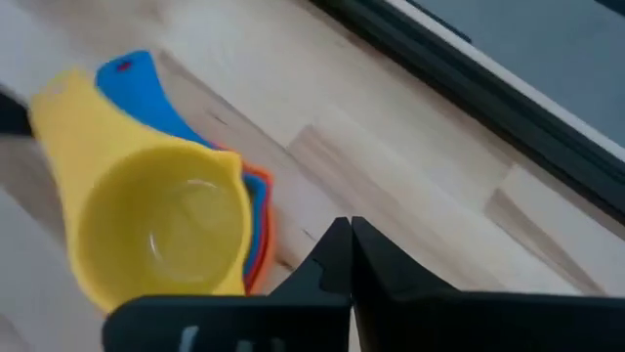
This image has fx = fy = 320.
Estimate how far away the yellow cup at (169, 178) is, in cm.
12.5
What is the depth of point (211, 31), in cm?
22.1
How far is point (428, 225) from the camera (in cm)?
18.9
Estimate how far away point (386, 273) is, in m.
0.067
